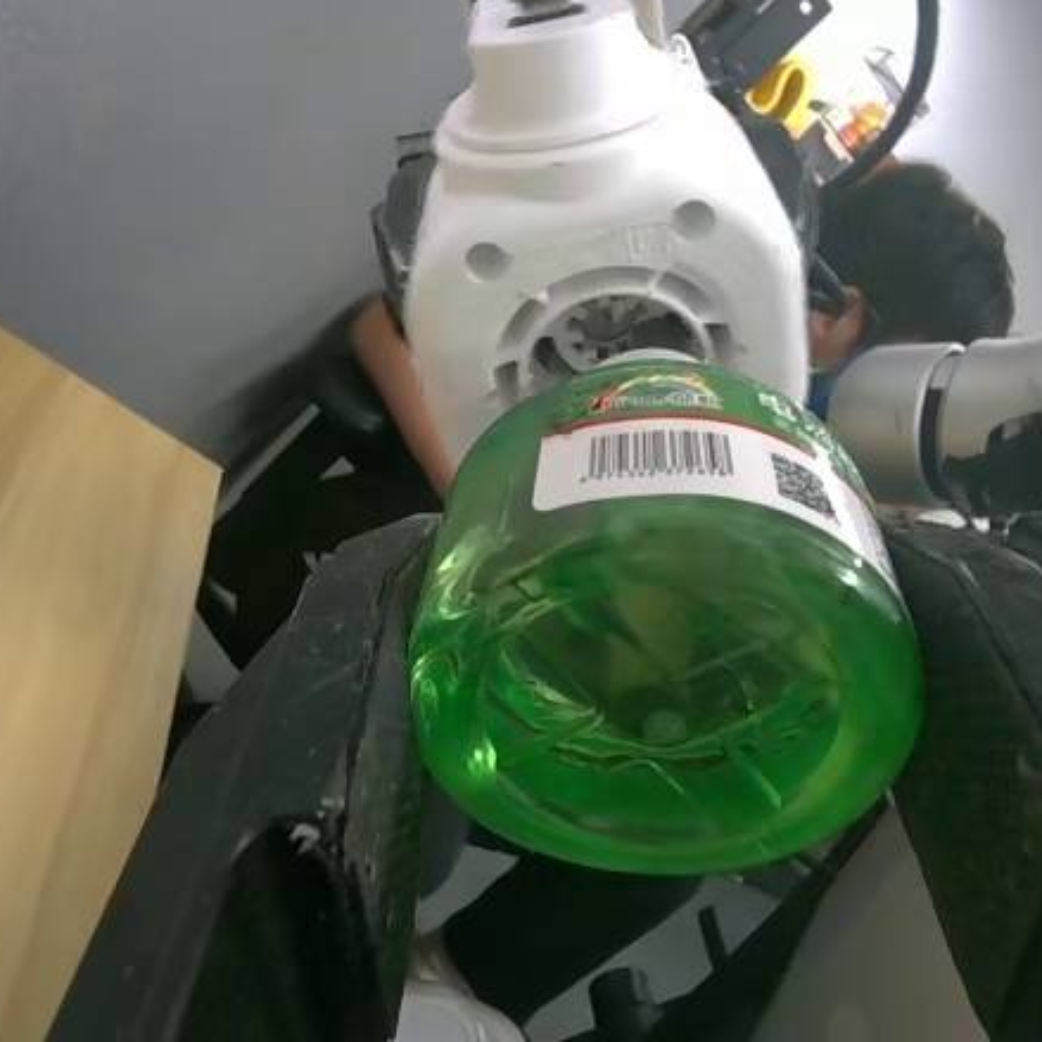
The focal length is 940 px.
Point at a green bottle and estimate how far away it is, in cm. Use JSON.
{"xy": [663, 656], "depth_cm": 8.2}
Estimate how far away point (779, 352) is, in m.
0.121
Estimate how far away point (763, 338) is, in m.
0.120
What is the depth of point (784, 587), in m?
0.077
